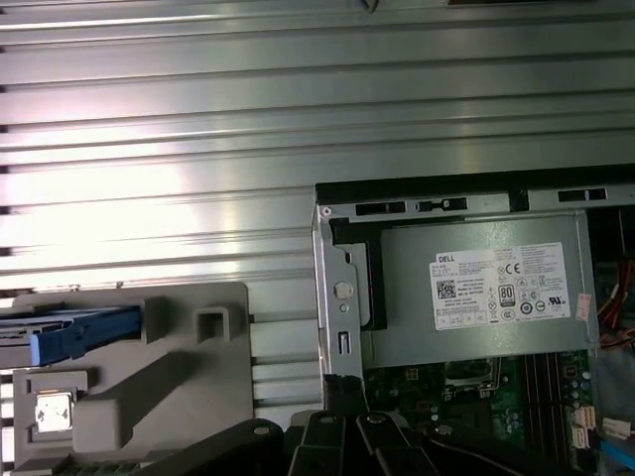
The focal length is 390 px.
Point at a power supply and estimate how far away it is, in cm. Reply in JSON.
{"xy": [476, 288], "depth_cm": 21.8}
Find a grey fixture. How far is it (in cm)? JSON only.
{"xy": [199, 368], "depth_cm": 36.1}
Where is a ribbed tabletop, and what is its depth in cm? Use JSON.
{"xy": [299, 119], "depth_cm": 38.3}
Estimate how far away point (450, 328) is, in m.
0.22
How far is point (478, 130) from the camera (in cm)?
38.7
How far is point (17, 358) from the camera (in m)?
0.21
